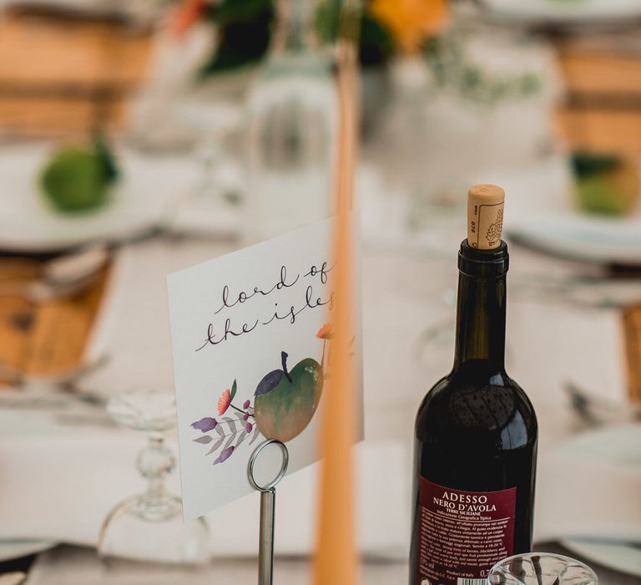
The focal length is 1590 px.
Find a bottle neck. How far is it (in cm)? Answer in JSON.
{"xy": [481, 311], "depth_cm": 102.4}
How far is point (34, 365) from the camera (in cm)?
166.1
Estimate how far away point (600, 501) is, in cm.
128.5
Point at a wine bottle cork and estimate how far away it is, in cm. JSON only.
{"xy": [485, 216], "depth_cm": 97.0}
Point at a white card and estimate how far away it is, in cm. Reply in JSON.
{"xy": [252, 353], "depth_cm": 99.6}
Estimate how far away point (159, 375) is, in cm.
159.3
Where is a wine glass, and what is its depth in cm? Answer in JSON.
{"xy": [154, 510], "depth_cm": 115.1}
